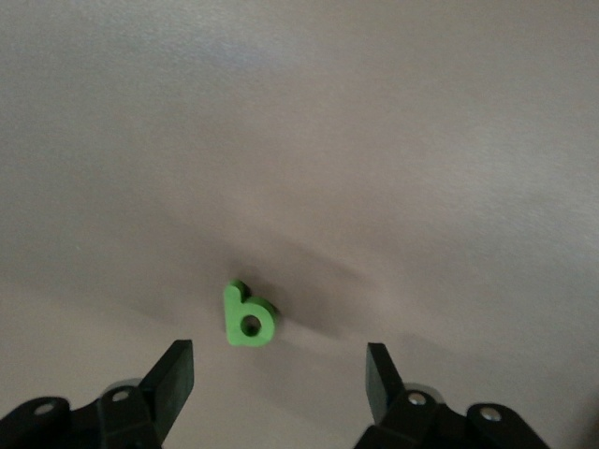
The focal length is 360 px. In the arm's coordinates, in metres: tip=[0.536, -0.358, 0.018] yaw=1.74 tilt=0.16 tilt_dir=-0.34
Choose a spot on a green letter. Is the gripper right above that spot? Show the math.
Green letter: at (247, 316)
Going straight down, the gripper lands at: (285, 339)
Gap right in the image ≈ -0.018 m
Gap up in the image ≈ 0.015 m
Image right, in the arm's axes = (cos(yaw), sin(yaw)) = (cos(1.74), sin(1.74)) = (-0.168, 0.986)
Image up, in the arm's axes = (-sin(yaw), cos(yaw)) = (-0.986, -0.168)
Move = gap right × image right + gap up × image up = -0.018 × (-0.168, 0.986) + 0.015 × (-0.986, -0.168) = (-0.012, -0.020) m
Target = tip + move = (0.536, -0.358) + (-0.012, -0.020) = (0.524, -0.378) m
Distance to move = √((-0.012)² + (-0.020)²) = 0.023 m
Lined up (within 0.02 m)? 0.023 ≥ 0.02, so no
